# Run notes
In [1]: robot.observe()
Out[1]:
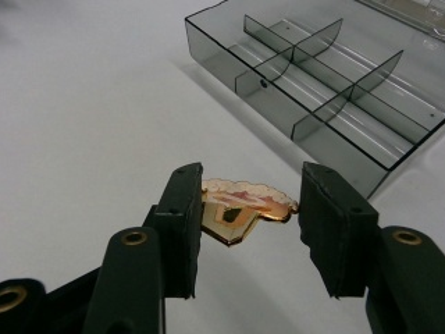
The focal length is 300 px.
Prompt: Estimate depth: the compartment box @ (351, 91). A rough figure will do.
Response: ~0.22 meters

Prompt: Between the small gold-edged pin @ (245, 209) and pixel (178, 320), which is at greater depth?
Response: pixel (178, 320)

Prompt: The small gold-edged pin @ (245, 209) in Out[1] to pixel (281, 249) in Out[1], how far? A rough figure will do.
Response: ~0.09 meters

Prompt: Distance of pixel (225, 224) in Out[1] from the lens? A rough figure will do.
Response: ~0.09 meters

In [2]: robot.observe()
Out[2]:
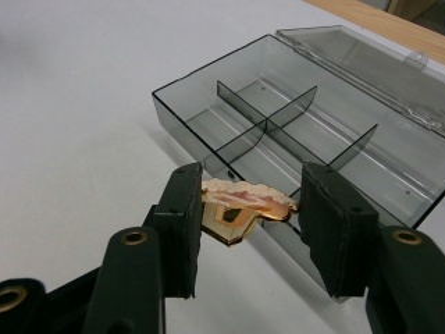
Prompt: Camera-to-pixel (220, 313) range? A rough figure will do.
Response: ~0.18 meters

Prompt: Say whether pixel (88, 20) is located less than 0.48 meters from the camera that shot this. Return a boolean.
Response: true

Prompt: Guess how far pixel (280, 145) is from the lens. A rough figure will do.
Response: ~0.24 meters

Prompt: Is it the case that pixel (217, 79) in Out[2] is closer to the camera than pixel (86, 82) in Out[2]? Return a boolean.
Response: true

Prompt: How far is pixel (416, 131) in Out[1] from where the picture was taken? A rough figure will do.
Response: ~0.21 meters

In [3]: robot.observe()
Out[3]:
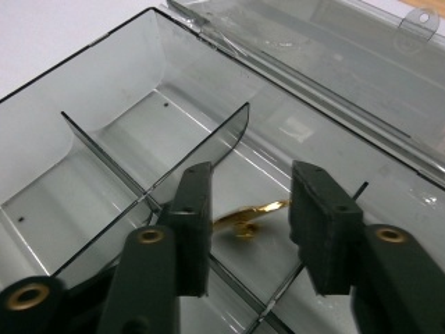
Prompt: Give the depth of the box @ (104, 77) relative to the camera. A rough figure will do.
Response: ~0.14 meters

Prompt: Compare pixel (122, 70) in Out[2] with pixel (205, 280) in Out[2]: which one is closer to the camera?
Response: pixel (205, 280) in Out[2]

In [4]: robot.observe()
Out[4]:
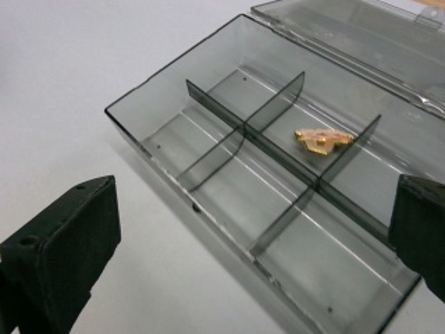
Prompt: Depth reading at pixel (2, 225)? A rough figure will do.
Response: ~0.21 meters

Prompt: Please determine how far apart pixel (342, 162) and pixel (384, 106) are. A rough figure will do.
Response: ~0.04 meters

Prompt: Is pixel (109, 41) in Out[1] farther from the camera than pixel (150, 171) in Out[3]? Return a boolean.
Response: true

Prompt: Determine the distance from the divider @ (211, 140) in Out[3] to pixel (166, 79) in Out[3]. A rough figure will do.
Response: ~0.06 meters

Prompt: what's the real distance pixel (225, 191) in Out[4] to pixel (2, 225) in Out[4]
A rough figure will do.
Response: ~0.16 meters

